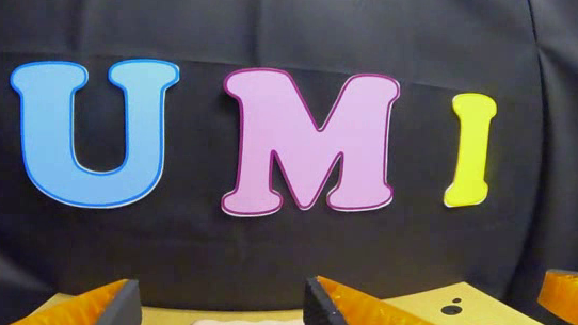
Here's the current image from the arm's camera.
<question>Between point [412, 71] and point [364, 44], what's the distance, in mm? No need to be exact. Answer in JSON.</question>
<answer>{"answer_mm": 139}</answer>
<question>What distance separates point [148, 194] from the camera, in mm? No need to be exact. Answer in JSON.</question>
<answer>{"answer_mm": 642}</answer>
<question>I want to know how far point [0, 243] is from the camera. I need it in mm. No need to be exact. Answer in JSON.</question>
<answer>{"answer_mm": 582}</answer>
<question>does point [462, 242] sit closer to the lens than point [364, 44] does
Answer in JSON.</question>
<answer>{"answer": false}</answer>
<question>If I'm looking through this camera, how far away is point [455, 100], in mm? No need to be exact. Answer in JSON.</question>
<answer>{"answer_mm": 777}</answer>
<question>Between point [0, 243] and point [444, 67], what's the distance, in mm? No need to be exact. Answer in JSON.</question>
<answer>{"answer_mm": 1192}</answer>
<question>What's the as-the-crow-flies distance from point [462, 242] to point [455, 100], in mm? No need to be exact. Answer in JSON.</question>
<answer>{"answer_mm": 434}</answer>
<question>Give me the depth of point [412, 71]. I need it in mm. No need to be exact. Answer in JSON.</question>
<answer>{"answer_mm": 743}</answer>
